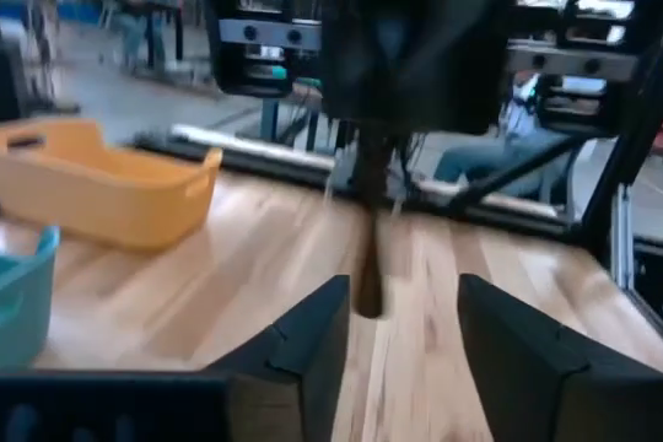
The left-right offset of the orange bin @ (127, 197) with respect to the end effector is 9.1 inches to the left.
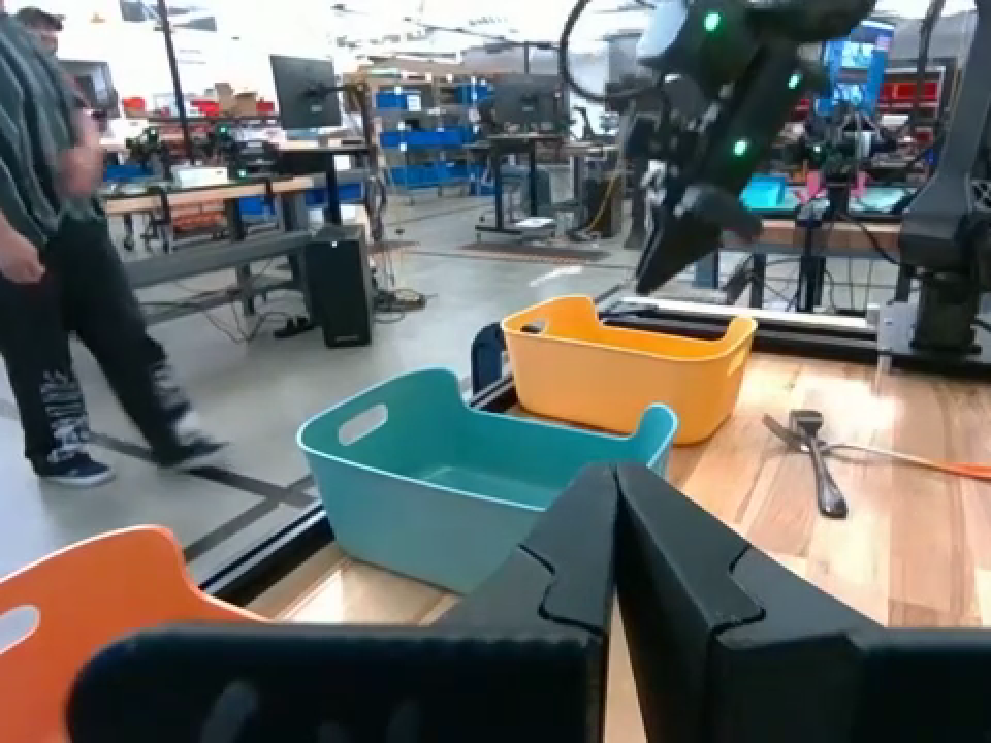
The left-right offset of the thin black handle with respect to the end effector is 6.9 inches to the right.
